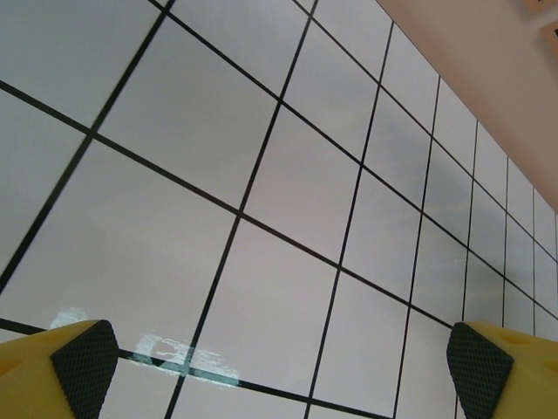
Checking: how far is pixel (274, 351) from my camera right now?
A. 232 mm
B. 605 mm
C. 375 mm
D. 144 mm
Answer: A
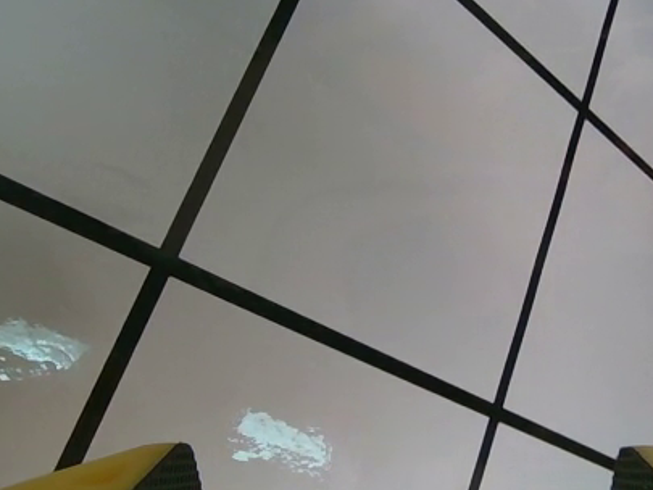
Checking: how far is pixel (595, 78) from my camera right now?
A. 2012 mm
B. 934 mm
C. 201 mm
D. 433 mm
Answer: C
